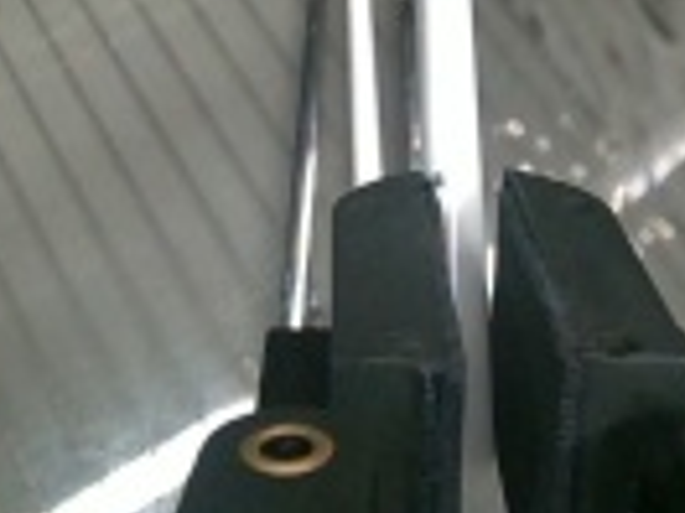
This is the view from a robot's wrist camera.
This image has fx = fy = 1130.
Checking: how far is the spot at x=85, y=225 from my camera right now (inches)? No need to be exact. Use a full sentence.
The camera sees the spot at x=85, y=225 at a depth of 9in.

distance from camera to the spot at x=147, y=168 (inches)? No need to be exact. Use a full sentence.
In camera coordinates, the spot at x=147, y=168 has a depth of 9in.

Find how much deeper the spot at x=303, y=147 is than the spot at x=526, y=401 in this image. Give it in inches. No need to be exact. Use a full sentence.
The range offset of the spot at x=303, y=147 beyond the spot at x=526, y=401 is 6in.

How far away does the spot at x=303, y=121 sit from the point where this was shot (inches)? No need to be exact. Use a full sentence.
In this image, the depth of the spot at x=303, y=121 is roughly 9in.

Guess how far the spot at x=609, y=406 is from the lens. Give it in inches. No need to be exact. Use a full sentence.
The scene depth at the spot at x=609, y=406 is 3in.

Say the depth of the spot at x=121, y=199. Give it in inches. No need to be exact. Use a full sentence.
From the look of it, the spot at x=121, y=199 is 9in from the camera.

